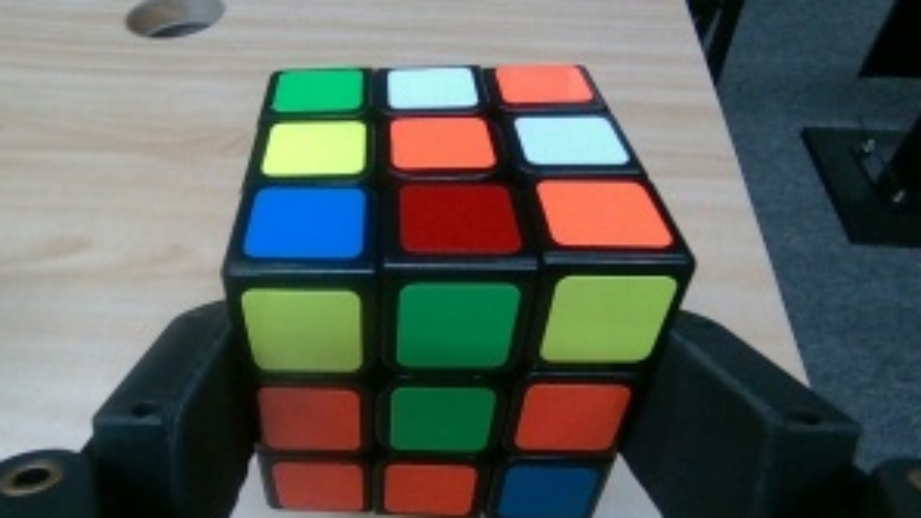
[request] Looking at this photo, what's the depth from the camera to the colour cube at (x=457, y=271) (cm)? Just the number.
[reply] 7.7
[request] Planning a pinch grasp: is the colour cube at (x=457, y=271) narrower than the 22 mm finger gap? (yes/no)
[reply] No.
